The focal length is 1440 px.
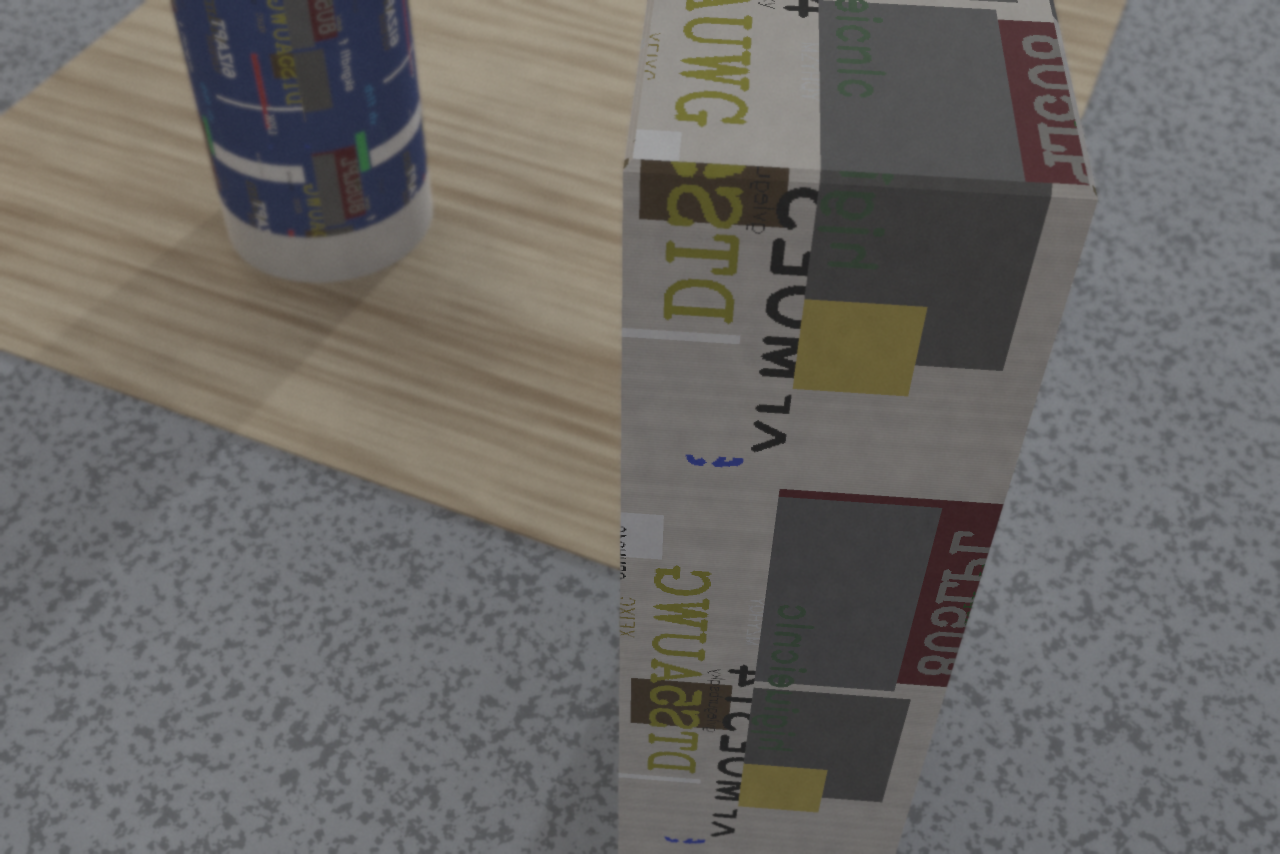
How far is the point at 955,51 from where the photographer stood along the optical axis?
0.134 meters

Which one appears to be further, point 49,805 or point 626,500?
point 49,805

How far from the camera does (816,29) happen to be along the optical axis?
136mm

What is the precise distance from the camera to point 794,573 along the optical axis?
160 millimetres

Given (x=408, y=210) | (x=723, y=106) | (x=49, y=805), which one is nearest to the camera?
(x=723, y=106)

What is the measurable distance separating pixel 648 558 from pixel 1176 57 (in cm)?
36.2

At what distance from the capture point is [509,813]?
27.3 cm

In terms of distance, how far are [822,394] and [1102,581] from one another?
0.195m

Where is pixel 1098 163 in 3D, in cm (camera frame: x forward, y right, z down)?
(41.5, 13.2, -7.6)

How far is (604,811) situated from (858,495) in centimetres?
14.3

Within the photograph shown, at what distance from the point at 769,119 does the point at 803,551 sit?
0.052 metres

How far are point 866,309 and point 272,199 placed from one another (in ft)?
0.832

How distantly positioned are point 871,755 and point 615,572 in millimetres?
130

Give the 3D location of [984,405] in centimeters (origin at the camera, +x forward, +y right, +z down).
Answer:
(13.9, 3.3, -0.2)

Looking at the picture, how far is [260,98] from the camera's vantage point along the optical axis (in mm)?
332

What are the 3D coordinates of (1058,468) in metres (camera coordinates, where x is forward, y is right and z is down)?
(0.334, 0.097, 0.010)

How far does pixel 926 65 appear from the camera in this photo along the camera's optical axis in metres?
0.132

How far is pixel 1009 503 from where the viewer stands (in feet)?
1.072

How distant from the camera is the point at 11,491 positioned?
325 millimetres

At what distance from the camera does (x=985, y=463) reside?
0.145m

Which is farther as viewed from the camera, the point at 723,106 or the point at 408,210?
the point at 408,210

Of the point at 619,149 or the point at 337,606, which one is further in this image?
the point at 619,149

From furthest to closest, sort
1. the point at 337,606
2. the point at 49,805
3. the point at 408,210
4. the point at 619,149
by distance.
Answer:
the point at 619,149
the point at 408,210
the point at 337,606
the point at 49,805
